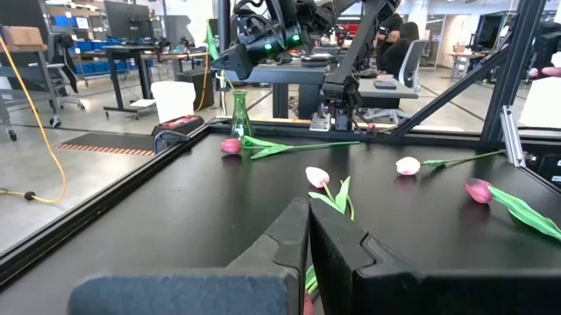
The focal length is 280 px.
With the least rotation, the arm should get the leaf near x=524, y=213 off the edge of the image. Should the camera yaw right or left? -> Left
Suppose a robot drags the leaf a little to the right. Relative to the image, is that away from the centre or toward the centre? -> Away from the centre
